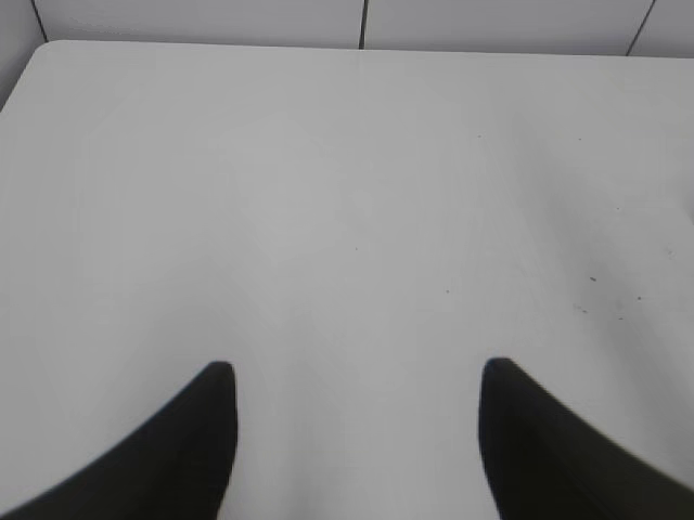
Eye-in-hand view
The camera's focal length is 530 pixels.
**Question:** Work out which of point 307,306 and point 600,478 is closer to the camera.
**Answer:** Point 600,478.

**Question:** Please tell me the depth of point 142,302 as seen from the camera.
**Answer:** 39.9 centimeters.

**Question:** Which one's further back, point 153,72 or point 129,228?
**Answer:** Point 153,72.

